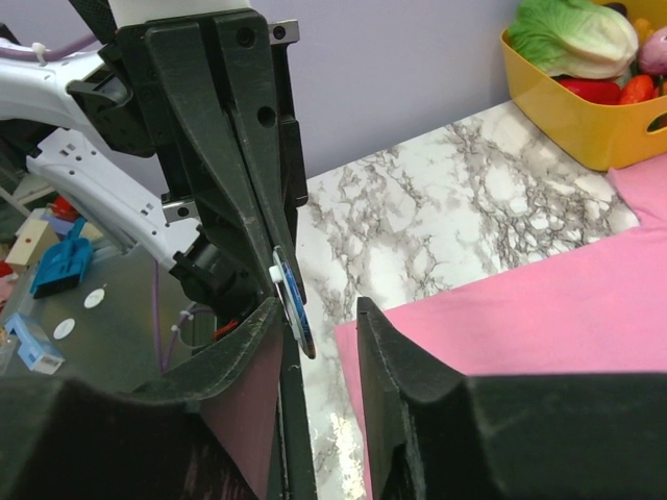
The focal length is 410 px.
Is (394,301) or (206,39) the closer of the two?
(206,39)

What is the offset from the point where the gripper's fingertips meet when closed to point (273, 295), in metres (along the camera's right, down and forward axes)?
(-0.019, -0.002, 0.015)

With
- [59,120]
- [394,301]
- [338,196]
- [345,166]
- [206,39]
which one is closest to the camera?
[206,39]

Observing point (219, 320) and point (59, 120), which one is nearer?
point (59, 120)

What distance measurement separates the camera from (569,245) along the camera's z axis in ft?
1.67

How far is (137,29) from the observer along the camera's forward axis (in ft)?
0.54

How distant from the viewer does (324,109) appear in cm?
73.4

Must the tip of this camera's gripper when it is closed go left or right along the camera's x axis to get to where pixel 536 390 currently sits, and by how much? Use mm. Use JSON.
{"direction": "right", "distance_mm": 22}

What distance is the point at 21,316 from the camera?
2.408 ft

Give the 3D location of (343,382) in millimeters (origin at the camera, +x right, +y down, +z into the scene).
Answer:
(9, 157, 492)

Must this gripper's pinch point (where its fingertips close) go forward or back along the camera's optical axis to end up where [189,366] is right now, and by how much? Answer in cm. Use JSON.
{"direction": "back", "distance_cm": 6.4}

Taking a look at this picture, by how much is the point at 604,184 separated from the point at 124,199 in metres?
0.62

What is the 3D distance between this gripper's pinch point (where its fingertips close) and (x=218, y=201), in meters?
0.08

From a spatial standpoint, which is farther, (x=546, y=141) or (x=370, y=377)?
(x=546, y=141)

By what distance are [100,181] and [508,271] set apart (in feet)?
1.65

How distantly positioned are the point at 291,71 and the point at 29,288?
696 mm

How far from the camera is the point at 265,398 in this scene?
0.10 metres

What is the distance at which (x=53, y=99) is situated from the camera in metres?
0.33

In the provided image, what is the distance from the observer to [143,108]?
182 mm

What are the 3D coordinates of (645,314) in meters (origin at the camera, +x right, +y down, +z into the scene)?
(0.327, 0.065, 0.427)

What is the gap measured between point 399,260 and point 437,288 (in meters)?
0.07

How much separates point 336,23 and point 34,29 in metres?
0.42

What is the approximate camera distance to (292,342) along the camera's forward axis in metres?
0.56

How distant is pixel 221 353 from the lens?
92 millimetres

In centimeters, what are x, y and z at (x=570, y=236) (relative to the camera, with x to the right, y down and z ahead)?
(29.9, -2.0, 51.7)

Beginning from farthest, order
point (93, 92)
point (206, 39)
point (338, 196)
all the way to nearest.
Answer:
1. point (338, 196)
2. point (93, 92)
3. point (206, 39)
